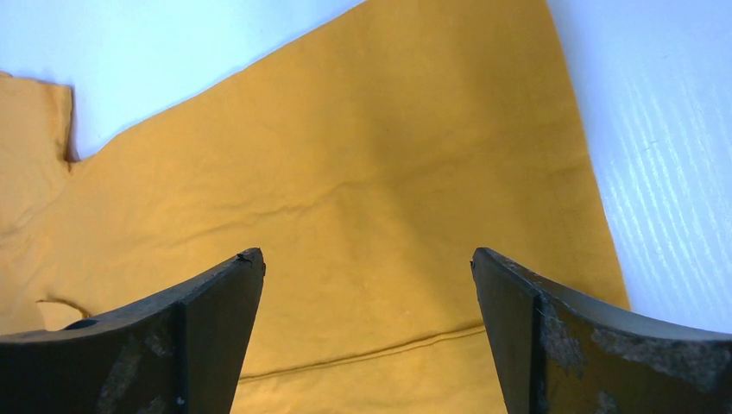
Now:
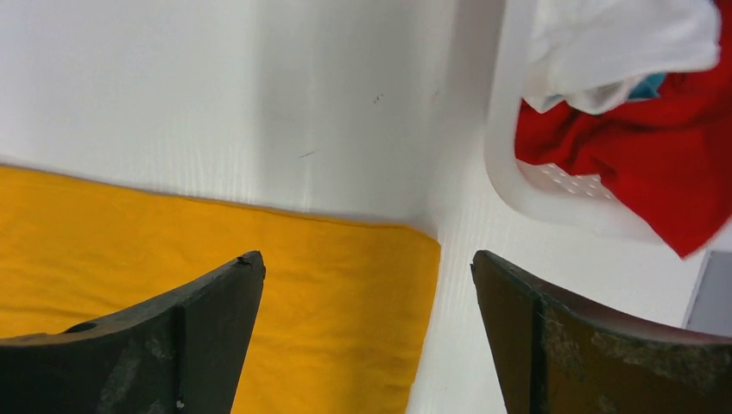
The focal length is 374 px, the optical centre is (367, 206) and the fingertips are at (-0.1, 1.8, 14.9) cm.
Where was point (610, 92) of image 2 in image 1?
out of view
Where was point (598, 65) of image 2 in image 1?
out of view
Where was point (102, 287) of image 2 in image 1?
[224, 193]
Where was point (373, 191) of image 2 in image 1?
out of view
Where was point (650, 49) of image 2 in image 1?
out of view
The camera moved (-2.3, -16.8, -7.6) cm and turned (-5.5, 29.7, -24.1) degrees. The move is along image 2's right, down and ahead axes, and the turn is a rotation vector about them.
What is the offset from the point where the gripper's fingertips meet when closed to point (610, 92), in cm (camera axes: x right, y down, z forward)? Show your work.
Same point in image 1: out of view, so can't triangulate
Depth by eye ~ 17.0 cm
Right of the camera ~ 11.2 cm
Down from the camera ~ -5.2 cm
From the fingertips = (right, down, depth) - fingertips = (11.2, -5.2, 17.0) - (-0.1, 1.8, 14.9) = (11.3, -7.0, 2.1) cm
Between the fingers? no
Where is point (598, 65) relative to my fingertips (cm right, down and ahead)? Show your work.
Same point in image 1: out of view, so can't triangulate
Depth by eye ~ 16.5 cm
Right of the camera = (x - centre x) * depth / focal length = (598 - 367) * 16.5 / 374 = 10.2 cm
Down from the camera = (y - centre y) * depth / focal length = (65 - 206) * 16.5 / 374 = -6.2 cm
From the fingertips = (right, down, depth) - fingertips = (10.2, -6.2, 16.5) - (-0.1, 1.8, 14.9) = (10.3, -8.0, 1.6) cm
Between the fingers? no
